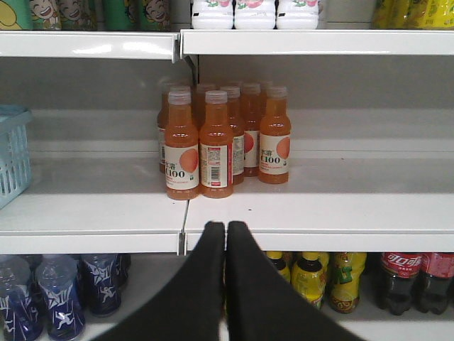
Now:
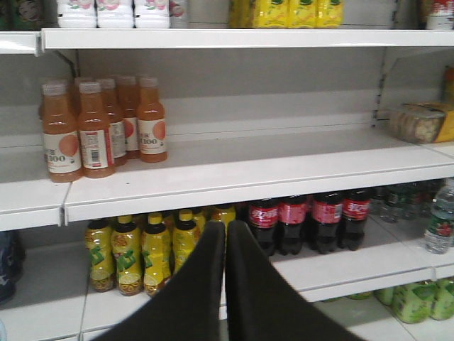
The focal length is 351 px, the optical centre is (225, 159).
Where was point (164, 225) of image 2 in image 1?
[283, 261]
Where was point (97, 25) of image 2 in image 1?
[233, 26]
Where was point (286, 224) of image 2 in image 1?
[431, 276]
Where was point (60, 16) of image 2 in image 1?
[196, 15]
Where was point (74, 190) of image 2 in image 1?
[191, 212]
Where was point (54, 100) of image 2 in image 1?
[179, 110]
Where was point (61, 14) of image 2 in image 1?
[197, 13]
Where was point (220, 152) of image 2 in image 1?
[352, 177]
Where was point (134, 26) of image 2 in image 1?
[275, 27]
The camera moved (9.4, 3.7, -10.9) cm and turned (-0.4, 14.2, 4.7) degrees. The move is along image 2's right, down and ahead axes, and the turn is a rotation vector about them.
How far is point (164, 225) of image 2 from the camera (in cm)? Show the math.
Same point in image 1: (283, 261)
Lens distortion: small
Corrected for the turn = (283, 261) rotated by (0.4, -14.2, -4.7) degrees = (203, 256)
Shift in x = 203 - 164 = 39 px
Pixels from centre = 203 - 225 = -22 px
Depth = (focal length * move right - pixels from centre * move ahead) / shift = (351 * 9.4 - (-22) * (-10.9)) / 39 = (3299.4 - 239.8) / 39 = 3059.6 / 39 = 78.5 cm
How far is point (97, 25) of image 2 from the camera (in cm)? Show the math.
Same point in image 1: (233, 26)
Lens distortion: small
Corrected for the turn = (233, 26) rotated by (0.4, -14.2, -4.7) degrees = (133, 23)
Shift in x = 133 - 97 = 36 px
Pixels from centre = 133 - 225 = -92 px
Depth = (focal length * move right - pixels from centre * move ahead) / shift = (351 * 9.4 - (-92) * (-10.9)) / 36 = (3299.4 - 1002.8) / 36 = 2296.6 / 36 = 63.8 cm
